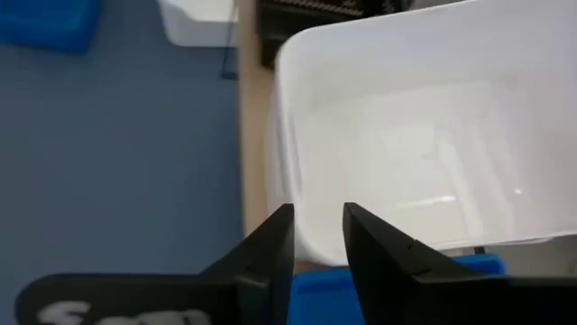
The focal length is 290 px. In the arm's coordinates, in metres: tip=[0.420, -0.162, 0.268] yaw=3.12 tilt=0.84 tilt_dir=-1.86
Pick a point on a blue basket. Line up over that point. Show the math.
Blue basket: at (57, 32)
Going straight down, the gripper lands at: (234, 273)
Gap right in the picture ≈ -0.235 m
Gap up in the picture ≈ 0.250 m
Picture right, in the arm's axes = (cos(yaw), sin(yaw)) = (cos(3.12), sin(3.12)) = (-1.000, 0.022)
Picture up, in the arm's axes = (-sin(yaw), cos(yaw)) = (-0.022, -1.000)
Move = gap right × picture right + gap up × picture up = -0.235 × (-1.000, 0.022) + 0.250 × (-0.022, -1.000) = (0.229, -0.255) m
New position = tip + move = (0.420, -0.162) + (0.229, -0.255) = (0.649, -0.417) m
Distance to move = √(0.229² + (-0.255)²) = 0.343 m
Lined up before moving (within 0.02 m)? 0.343 ≥ 0.02, so no
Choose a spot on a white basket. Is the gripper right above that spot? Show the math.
White basket: at (424, 130)
Going straight down, the gripper lands at: (234, 273)
Gap right in the picture ≈ 0.122 m
Gap up in the picture ≈ 0.097 m
Picture right, in the arm's axes = (cos(yaw), sin(yaw)) = (cos(3.12), sin(3.12)) = (-1.000, 0.022)
Picture up, in the arm's axes = (-sin(yaw), cos(yaw)) = (-0.022, -1.000)
Move = gap right × picture right + gap up × picture up = 0.122 × (-1.000, 0.022) + 0.097 × (-0.022, -1.000) = (-0.124, -0.094) m
New position = tip + move = (0.420, -0.162) + (-0.124, -0.094) = (0.296, -0.256) m
Distance to move = √((-0.124)² + (-0.094)²) = 0.156 m
Lined up (within 0.02 m)? 0.156 ≥ 0.02, so no
